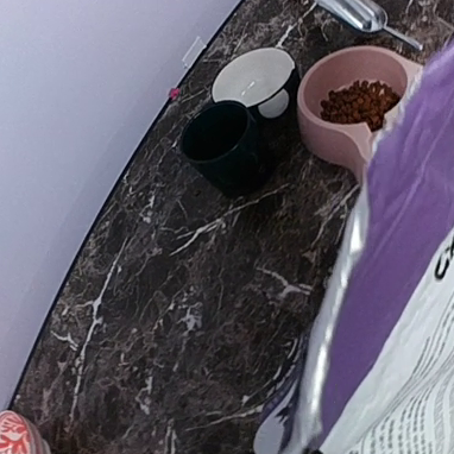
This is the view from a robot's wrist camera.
<question>Would a 3cm slot accommodate the black cup near (x=228, y=166) widthwise? Answer yes or no.</question>
<answer>no</answer>
<question>Order the pink bowl near (x=342, y=144) and the scoop near (x=342, y=1) by distance to the camera: which is closest?</question>
<answer>the pink bowl</answer>
<question>What is the distance between the camera and the black cup near (x=228, y=166)? Use centimeters.</question>
<answer>43.0cm</answer>
<question>What's the span of the black cup near (x=228, y=166) along its longest direction? Use centimeters.</question>
<answer>11.4cm</answer>
